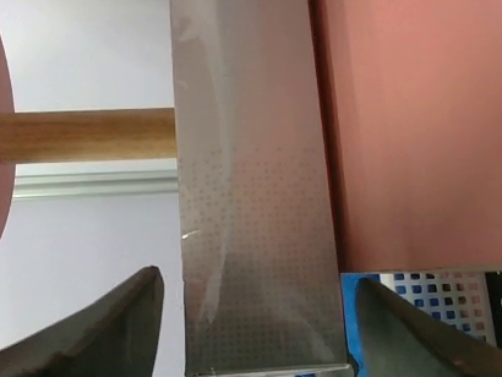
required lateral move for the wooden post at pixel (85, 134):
Left.
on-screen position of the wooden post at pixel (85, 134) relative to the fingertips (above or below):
Above.
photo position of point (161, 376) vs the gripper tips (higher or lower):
Lower.
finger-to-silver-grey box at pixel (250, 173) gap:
4.1 cm.
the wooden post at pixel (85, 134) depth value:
26.8 cm.
